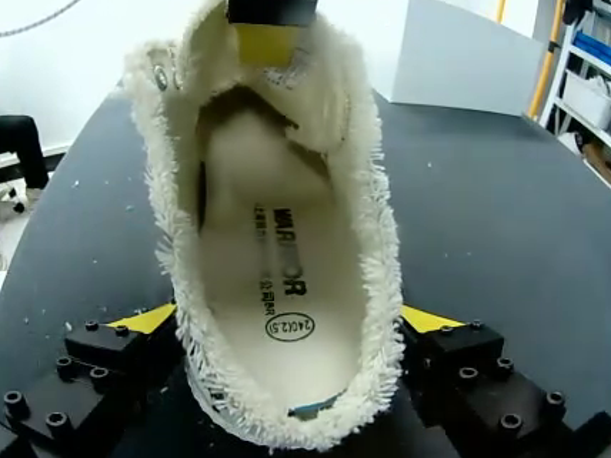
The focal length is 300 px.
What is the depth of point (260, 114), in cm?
14.6
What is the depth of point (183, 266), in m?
0.085
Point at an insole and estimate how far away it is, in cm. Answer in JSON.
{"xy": [277, 241], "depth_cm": 12.8}
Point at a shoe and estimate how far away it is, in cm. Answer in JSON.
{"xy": [267, 184], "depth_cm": 14.0}
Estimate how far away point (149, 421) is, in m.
0.084
